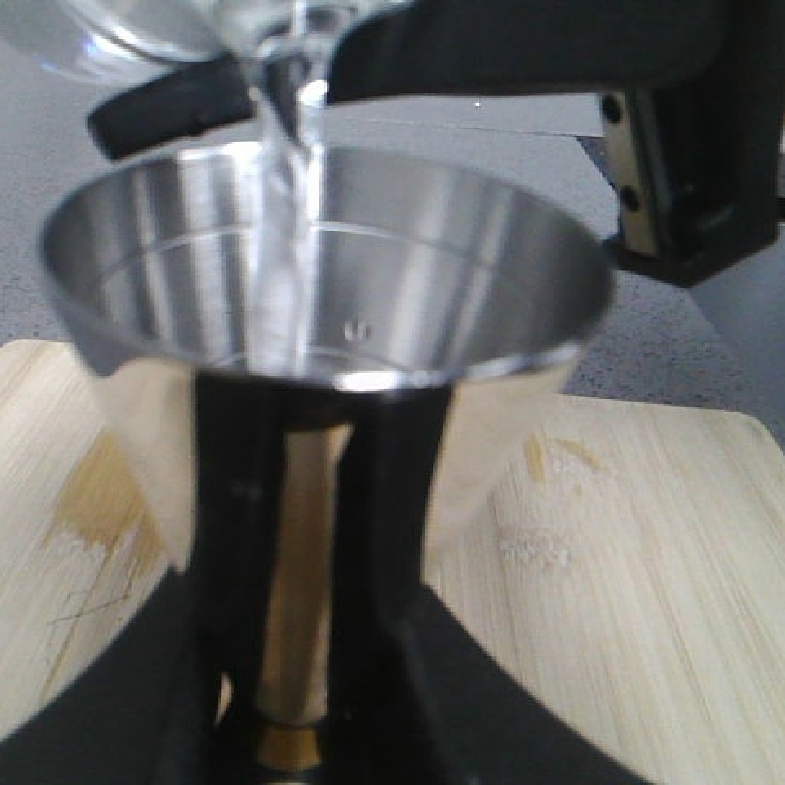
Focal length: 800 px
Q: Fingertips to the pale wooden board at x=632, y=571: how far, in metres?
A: 0.138
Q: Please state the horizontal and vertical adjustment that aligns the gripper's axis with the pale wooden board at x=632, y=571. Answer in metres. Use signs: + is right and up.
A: 0.092, -0.057
